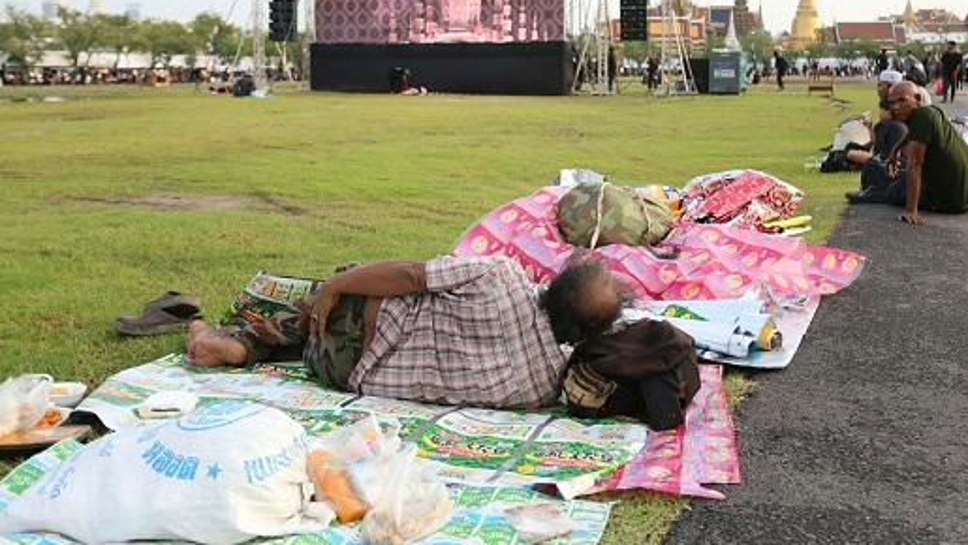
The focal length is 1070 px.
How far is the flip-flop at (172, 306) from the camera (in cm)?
504.7
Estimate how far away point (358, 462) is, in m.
2.980
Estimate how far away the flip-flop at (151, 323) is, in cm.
494.1
